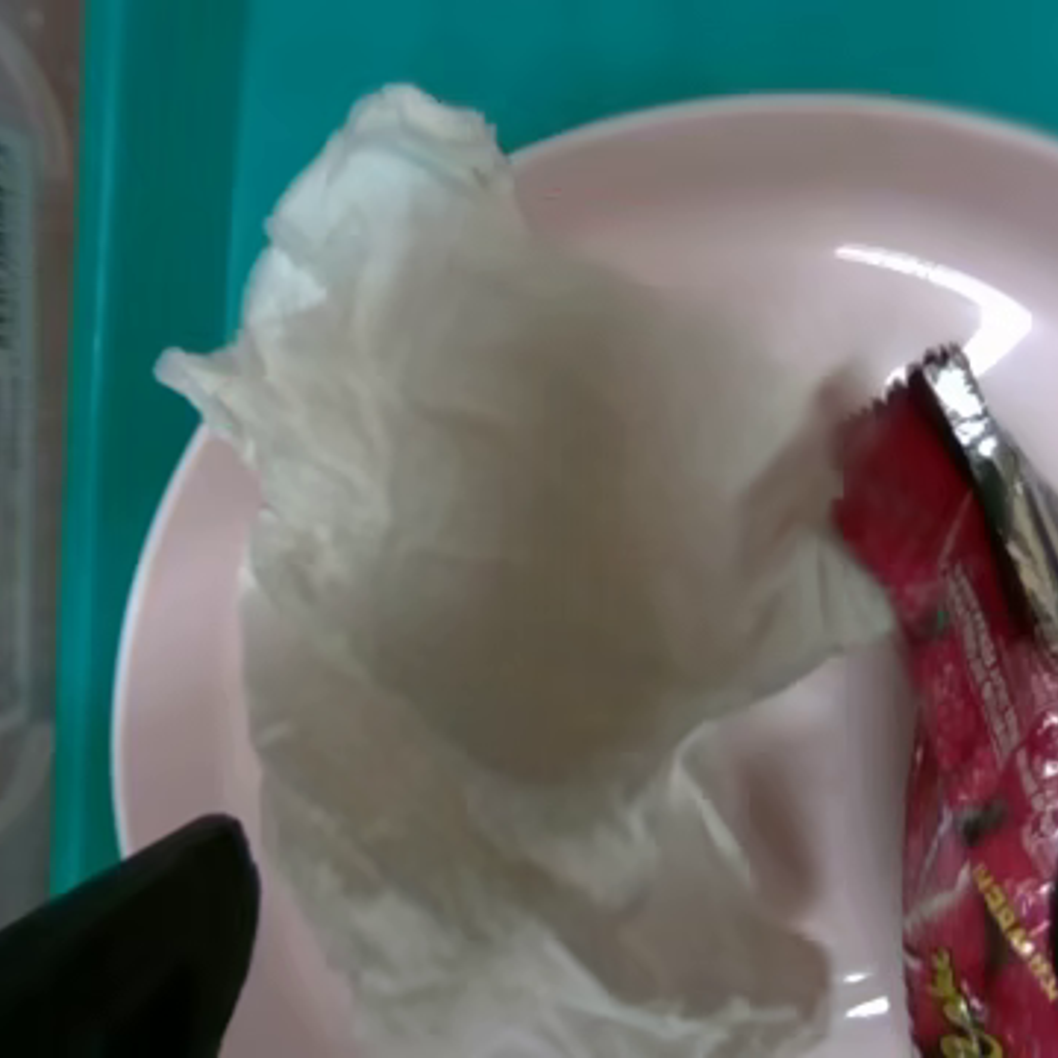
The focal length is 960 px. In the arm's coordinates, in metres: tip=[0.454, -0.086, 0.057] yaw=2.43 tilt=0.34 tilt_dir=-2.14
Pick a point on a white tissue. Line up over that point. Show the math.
White tissue: at (553, 577)
Where the gripper would land: (665, 744)
Error right in the picture ≈ -0.015 m
Error up in the picture ≈ 0.022 m
Picture right, in the arm's axes = (cos(yaw), sin(yaw)) = (cos(2.43), sin(2.43)) = (-0.757, 0.653)
Picture up, in the arm's axes = (-sin(yaw), cos(yaw)) = (-0.653, -0.757)
Move = error right · picture right + error up · picture up = -0.015 · (-0.757, 0.653) + 0.022 · (-0.653, -0.757) = (-0.003, -0.026) m
Goal = tip + move = (0.454, -0.086) + (-0.003, -0.026) = (0.451, -0.112) m
Length of the move = √((-0.003)² + (-0.026)²) = 0.026 m
Lined up already (within 0.02 m)? 0.026 ≥ 0.02, so no
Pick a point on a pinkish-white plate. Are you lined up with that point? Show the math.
Pinkish-white plate: at (886, 224)
Where the gripper would land: (665, 744)
Error right in the picture ≈ 0.029 m
Error up in the picture ≈ 0.071 m
Picture right, in the arm's axes = (cos(yaw), sin(yaw)) = (cos(2.43), sin(2.43)) = (-0.757, 0.653)
Picture up, in the arm's axes = (-sin(yaw), cos(yaw)) = (-0.653, -0.757)
Move = error right · picture right + error up · picture up = 0.029 · (-0.757, 0.653) + 0.071 · (-0.653, -0.757) = (-0.068, -0.035) m
Goal = tip + move = (0.454, -0.086) + (-0.068, -0.035) = (0.386, -0.121) m
Length of the move = √((-0.068)² + (-0.035)²) = 0.076 m
Lined up (within 0.02 m)? 0.076 ≥ 0.02, so no
